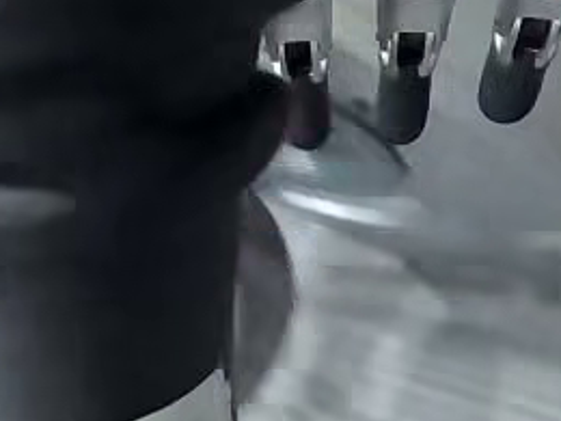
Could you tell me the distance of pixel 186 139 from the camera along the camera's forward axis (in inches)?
2.21

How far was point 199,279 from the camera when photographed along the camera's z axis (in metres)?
0.062

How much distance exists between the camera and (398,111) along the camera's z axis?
18.6cm

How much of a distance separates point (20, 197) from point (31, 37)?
1.2 centimetres

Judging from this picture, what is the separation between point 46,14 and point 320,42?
109 millimetres

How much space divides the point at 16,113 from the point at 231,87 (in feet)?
0.058

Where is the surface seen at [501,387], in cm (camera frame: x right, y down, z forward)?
(30.9, 24.7, 87.5)

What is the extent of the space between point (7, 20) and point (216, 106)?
0.056 feet

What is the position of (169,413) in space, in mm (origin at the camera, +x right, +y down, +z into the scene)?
(-11, 20, 64)

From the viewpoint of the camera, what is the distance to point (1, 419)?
60mm

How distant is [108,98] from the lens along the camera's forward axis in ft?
0.170

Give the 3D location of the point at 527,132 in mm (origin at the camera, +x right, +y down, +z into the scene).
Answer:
(192, -60, 506)

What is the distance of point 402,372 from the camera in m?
1.037

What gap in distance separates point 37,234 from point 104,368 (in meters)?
0.014

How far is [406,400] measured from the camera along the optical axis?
1007mm

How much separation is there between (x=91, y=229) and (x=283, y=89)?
0.026m

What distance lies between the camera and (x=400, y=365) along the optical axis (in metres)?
1.048

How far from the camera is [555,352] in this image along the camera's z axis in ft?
2.723
